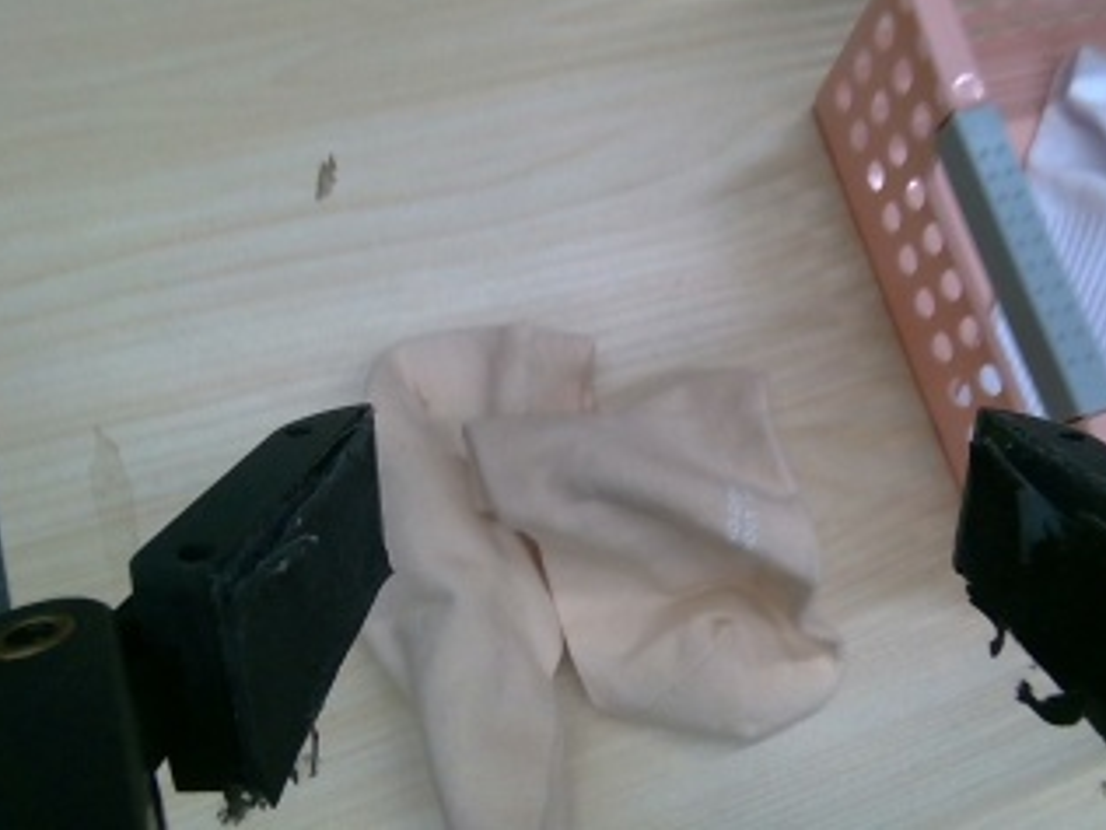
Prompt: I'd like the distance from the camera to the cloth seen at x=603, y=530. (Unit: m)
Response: I'd estimate 0.211 metres.

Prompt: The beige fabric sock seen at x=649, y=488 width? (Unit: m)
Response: Just about 0.076 metres.

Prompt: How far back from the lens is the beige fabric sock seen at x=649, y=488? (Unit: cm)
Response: Around 20.6 centimetres.

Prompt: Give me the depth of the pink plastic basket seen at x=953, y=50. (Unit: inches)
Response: Approximately 7.3 inches.

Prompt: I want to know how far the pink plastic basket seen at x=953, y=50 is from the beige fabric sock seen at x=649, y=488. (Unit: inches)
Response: About 5.3 inches apart.

